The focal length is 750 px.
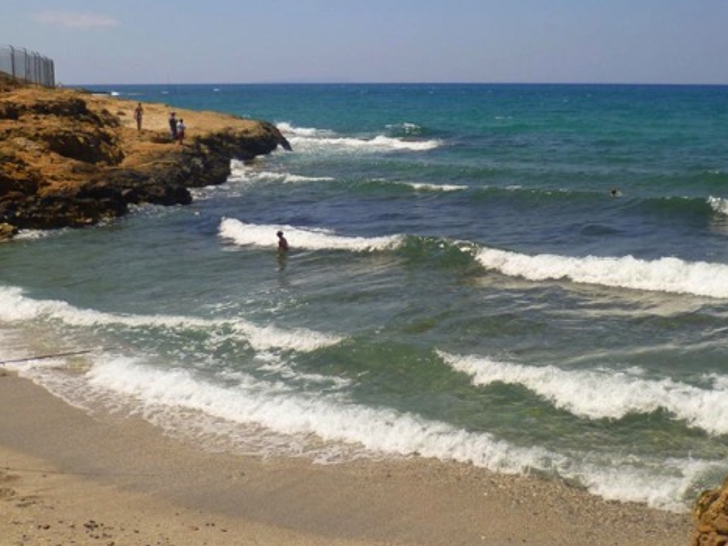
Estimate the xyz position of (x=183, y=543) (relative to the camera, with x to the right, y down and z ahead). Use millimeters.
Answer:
(-1645, 2486, 7282)

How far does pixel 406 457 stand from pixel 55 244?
53.7 feet

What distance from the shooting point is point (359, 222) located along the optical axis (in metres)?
25.1

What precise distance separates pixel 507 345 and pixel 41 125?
2291cm

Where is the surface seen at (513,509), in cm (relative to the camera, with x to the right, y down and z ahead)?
(155, 243, 776)

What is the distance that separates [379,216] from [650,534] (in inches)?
771

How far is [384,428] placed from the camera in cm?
971

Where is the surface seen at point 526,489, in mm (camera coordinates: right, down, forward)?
(1767, 2339, 8138)

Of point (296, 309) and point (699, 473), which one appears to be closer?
point (699, 473)

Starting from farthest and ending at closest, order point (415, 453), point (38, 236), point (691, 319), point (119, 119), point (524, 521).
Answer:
point (119, 119) → point (38, 236) → point (691, 319) → point (415, 453) → point (524, 521)

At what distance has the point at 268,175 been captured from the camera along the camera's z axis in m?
36.7

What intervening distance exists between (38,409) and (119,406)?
3.39 ft

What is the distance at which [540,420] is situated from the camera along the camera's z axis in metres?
9.73

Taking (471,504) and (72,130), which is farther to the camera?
(72,130)

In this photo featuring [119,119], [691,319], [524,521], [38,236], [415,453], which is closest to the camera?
[524,521]

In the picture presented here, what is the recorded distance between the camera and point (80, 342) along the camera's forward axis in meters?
13.6

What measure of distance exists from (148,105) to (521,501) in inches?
1852

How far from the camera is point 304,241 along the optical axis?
2210cm

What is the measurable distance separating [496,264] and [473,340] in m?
5.57

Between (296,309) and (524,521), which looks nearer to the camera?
(524,521)

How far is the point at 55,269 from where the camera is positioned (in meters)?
19.2

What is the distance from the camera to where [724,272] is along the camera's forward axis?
51.5ft

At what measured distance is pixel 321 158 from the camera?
44285 mm
